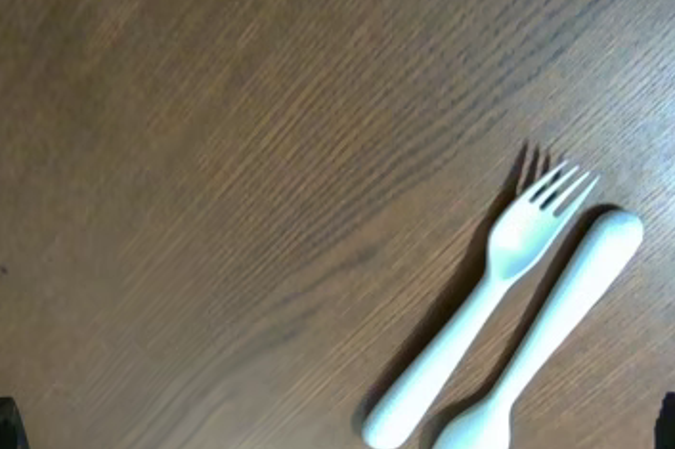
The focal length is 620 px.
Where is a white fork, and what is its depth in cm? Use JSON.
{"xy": [528, 226], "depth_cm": 25.4}
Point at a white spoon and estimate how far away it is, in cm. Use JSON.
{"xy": [473, 440], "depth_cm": 29.1}
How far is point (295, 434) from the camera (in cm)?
29.9
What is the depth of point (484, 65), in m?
0.237
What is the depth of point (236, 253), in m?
0.265
